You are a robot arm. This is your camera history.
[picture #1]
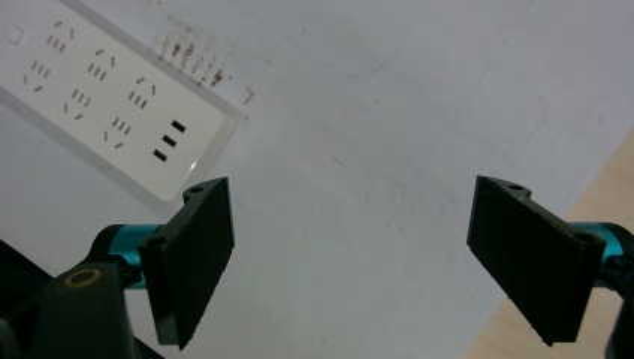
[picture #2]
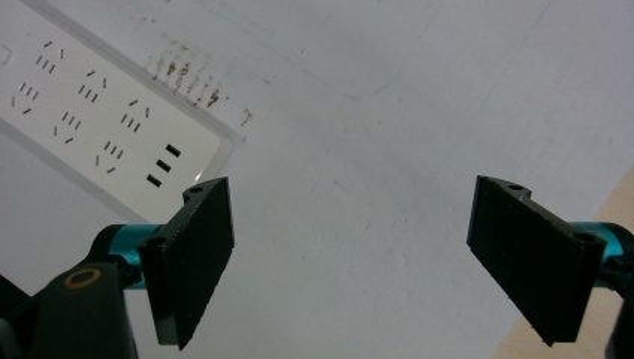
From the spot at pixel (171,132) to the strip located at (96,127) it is 6.1 centimeters.
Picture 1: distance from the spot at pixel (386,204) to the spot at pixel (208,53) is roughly 20.3 centimeters
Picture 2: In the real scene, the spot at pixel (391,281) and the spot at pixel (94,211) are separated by 26.2 centimeters, point to point.
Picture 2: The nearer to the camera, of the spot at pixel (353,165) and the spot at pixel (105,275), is the spot at pixel (105,275).
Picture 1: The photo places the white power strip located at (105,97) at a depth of 26.2 centimeters.
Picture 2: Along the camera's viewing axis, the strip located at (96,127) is 25.1 centimeters out.
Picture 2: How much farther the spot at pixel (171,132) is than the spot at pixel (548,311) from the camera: 17.5 centimeters.
